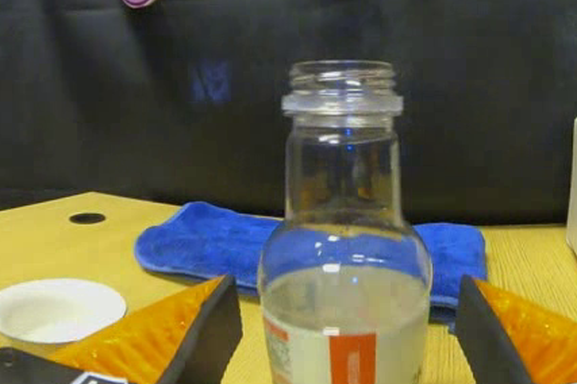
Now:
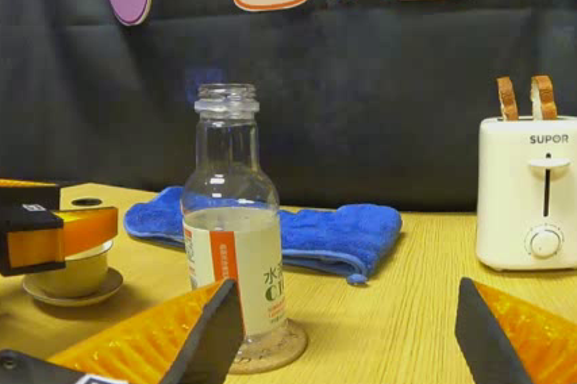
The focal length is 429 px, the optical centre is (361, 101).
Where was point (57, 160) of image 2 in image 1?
[52, 165]
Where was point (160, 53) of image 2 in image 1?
[174, 40]
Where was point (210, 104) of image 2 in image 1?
[310, 103]
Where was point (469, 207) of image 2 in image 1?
[551, 219]
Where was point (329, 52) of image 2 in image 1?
[387, 36]
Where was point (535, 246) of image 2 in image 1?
out of view
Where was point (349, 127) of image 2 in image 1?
[413, 128]
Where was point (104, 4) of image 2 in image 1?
out of view
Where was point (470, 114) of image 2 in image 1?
[554, 111]
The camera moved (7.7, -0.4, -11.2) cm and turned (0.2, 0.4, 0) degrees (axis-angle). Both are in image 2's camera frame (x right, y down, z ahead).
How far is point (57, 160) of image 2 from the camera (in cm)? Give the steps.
Same point in image 1: (52, 165)
Lens distortion: too large to triangulate
Depth ≈ 73.2 cm
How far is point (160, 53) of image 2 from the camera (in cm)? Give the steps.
Same point in image 1: (174, 40)
Lens distortion: too large to triangulate
Depth ≈ 68.5 cm
